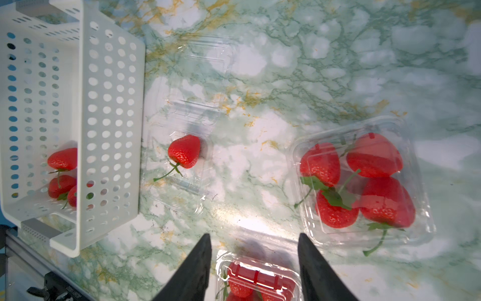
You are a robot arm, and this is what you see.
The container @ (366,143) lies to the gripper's right.
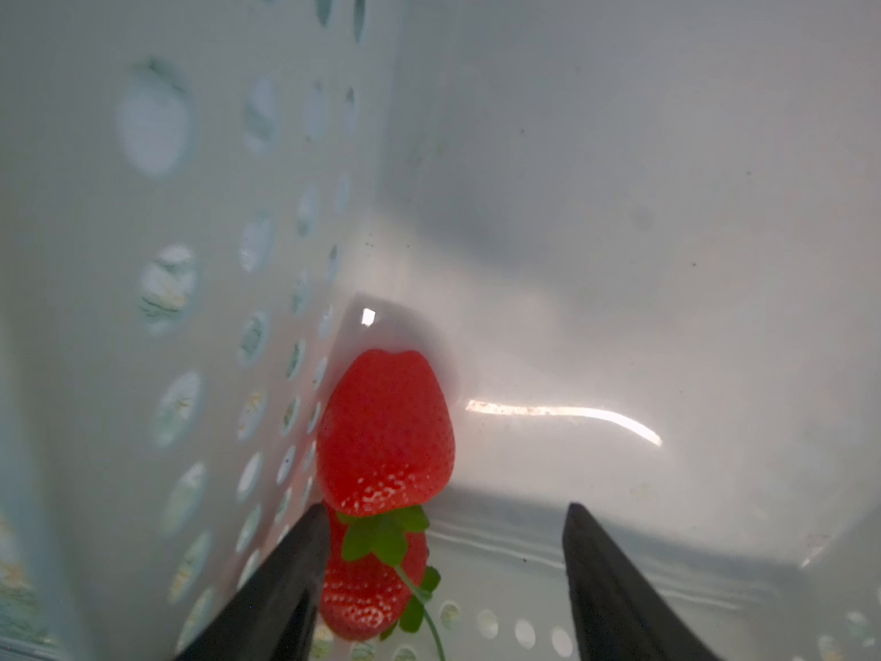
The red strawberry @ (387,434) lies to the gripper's left.
